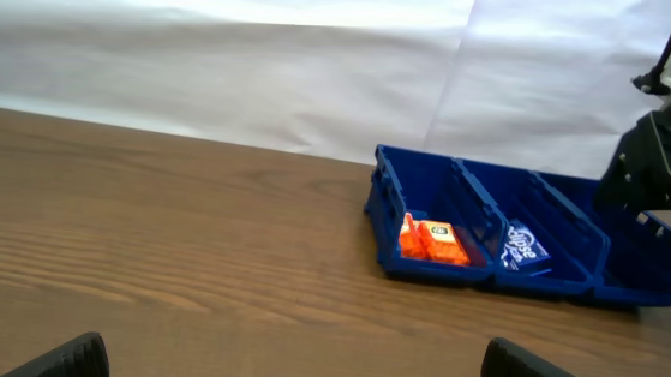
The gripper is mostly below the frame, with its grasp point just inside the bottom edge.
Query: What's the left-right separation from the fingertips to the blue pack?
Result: Right by 22 cm
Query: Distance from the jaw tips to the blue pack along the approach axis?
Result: 27 cm
